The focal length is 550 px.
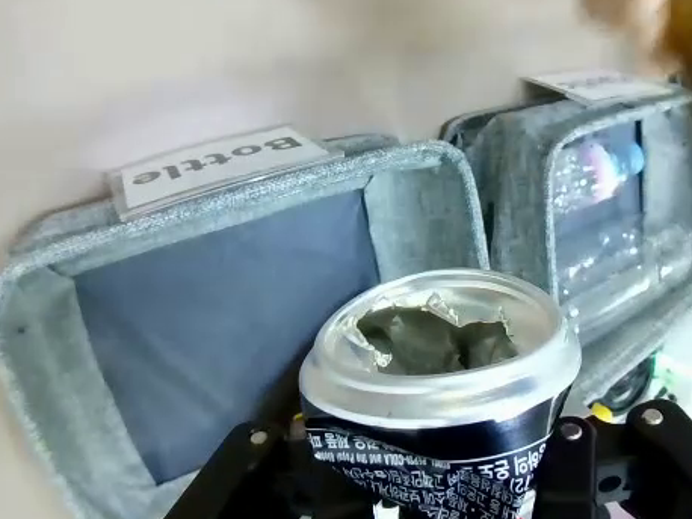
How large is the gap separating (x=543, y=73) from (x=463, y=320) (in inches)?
15.77

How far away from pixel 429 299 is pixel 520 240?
0.25 m

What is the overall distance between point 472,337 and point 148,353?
28.6cm

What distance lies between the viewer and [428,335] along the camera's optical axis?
0.377ft

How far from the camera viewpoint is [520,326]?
11.2 cm

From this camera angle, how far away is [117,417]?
1.140 feet

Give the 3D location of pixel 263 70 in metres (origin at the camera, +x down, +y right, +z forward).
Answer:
(-0.123, -0.054, 0.340)

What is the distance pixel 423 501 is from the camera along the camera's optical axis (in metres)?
0.10

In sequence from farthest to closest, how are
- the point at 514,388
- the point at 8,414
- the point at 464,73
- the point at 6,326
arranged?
1. the point at 464,73
2. the point at 8,414
3. the point at 6,326
4. the point at 514,388

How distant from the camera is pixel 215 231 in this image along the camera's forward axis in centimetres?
34.2

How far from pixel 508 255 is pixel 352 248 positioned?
110 millimetres

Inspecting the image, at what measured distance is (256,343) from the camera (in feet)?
1.25

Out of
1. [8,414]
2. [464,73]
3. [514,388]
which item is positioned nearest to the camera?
[514,388]

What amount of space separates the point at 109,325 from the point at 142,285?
0.03m

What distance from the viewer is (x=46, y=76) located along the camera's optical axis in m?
0.28

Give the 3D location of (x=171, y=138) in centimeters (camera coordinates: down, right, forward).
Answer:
(-7.5, -10.9, 32.5)

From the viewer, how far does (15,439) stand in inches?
12.69

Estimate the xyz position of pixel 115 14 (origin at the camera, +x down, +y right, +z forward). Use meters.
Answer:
(-0.146, -0.141, 0.288)

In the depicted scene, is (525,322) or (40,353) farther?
(40,353)

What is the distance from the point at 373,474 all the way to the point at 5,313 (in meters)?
0.28

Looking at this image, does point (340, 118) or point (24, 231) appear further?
point (340, 118)

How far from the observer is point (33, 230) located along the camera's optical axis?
0.30 m
